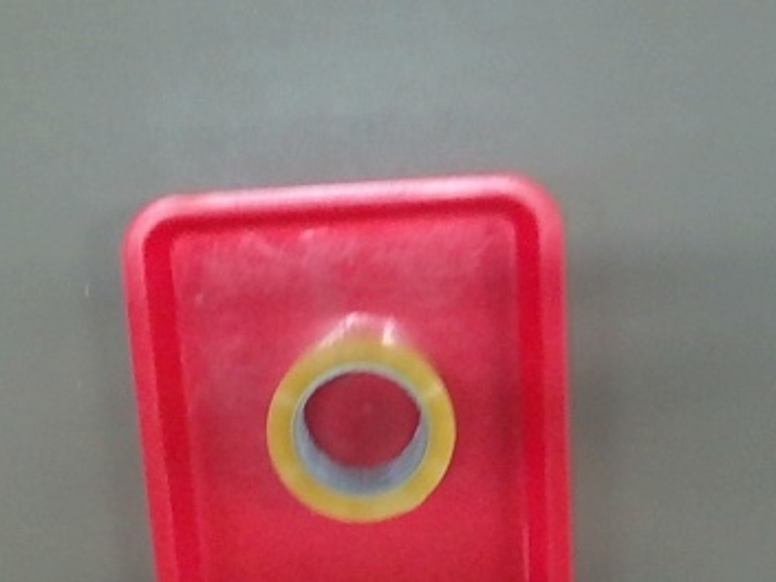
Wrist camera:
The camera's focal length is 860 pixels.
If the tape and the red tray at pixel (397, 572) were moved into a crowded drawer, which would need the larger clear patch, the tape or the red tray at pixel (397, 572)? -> the red tray
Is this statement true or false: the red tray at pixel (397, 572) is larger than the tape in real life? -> true
